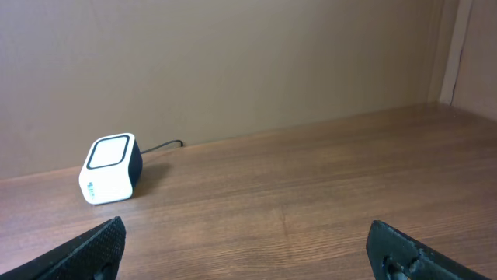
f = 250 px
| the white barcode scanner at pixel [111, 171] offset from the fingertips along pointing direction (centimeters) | 30.5 |
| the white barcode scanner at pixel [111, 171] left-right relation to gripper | left |
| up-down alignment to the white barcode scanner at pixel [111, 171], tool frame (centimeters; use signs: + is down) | 16.5 |
